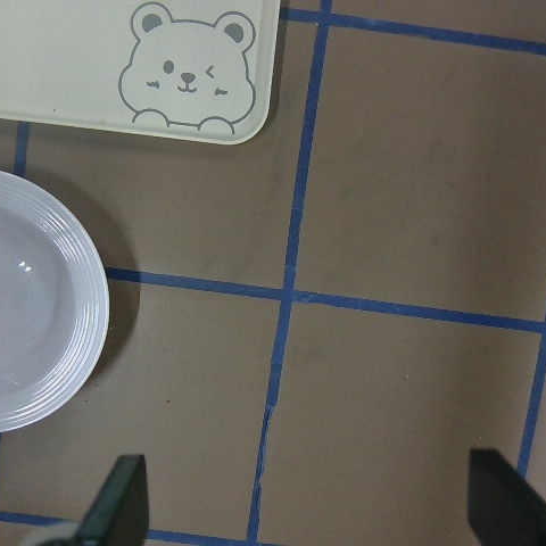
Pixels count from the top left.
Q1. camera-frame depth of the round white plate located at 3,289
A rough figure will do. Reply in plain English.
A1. The camera is 18 inches from the round white plate located at 3,289.

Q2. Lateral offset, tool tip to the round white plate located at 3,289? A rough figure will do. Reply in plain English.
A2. Roughly 10 inches left.

